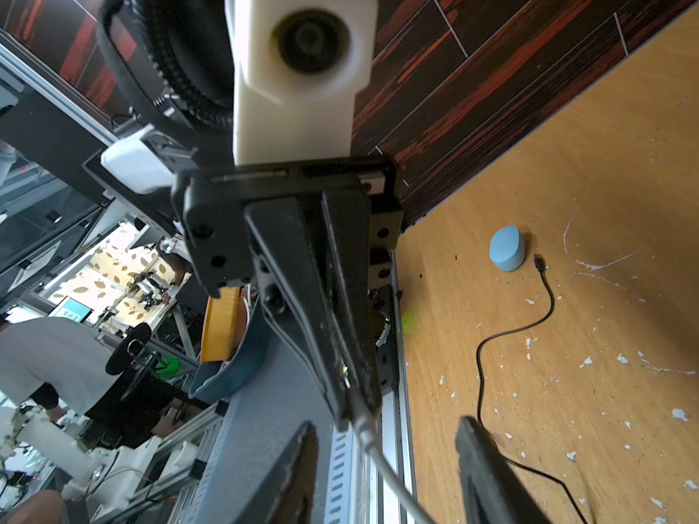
The actual distance between pixel (569, 148) and pixel (493, 517) is close to 52.9 centimeters.
The depth of pixel (493, 517) is 5.9 centimeters.
The z-distance from the camera to pixel (236, 153) is 13.1 centimeters.
The straight-line distance between pixel (675, 199) and pixel (518, 370) is 22.5 centimeters.
